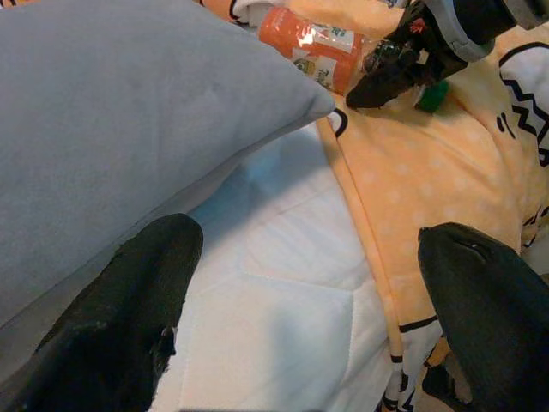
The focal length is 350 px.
Query: The green cap at (433, 95) or pixel (134, 283): which one is farther away from the camera?
Result: green cap at (433, 95)
Query: Tell me if pixel (280, 342) is farther away than pixel (359, 63). (Y/N)
Result: N
Query: Depth estimate for pixel (276, 28), please. [inches] Number only.
Result: 13
Query: How far from the camera would you say pixel (194, 308) is? [inches] Number only.
Result: 10
Query: Can you measure pixel (359, 63) to the green cap at (433, 95)? [inches] Number only.
Result: 3
Query: the depth at pixel (154, 339)? [inches] Number only.
Result: 3
Query: Estimate the distance between the camera and pixel (84, 263). [inches] Number only.
Result: 7
